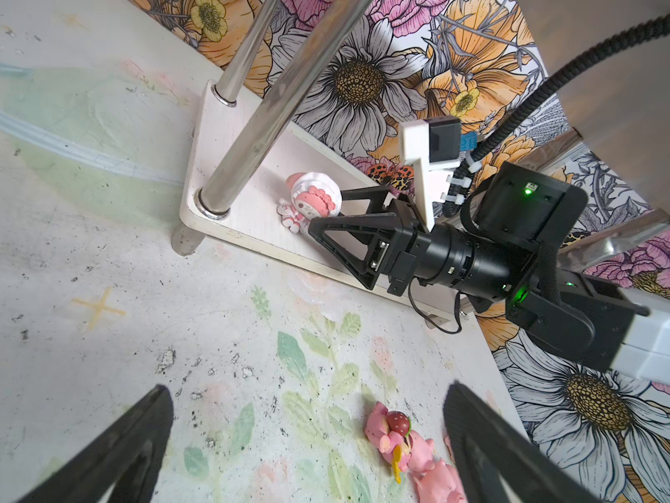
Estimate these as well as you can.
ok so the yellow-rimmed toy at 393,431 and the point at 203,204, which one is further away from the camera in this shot My answer is the yellow-rimmed toy at 393,431.
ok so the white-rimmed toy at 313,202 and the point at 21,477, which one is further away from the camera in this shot My answer is the white-rimmed toy at 313,202.
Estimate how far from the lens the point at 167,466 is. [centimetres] The depth is 18.1 centimetres.
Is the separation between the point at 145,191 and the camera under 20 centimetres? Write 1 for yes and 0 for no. 0
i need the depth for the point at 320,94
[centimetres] The point at 320,94 sits about 57.6 centimetres away.
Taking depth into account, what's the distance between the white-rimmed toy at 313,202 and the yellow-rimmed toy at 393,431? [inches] Estimated: 9.2 inches.
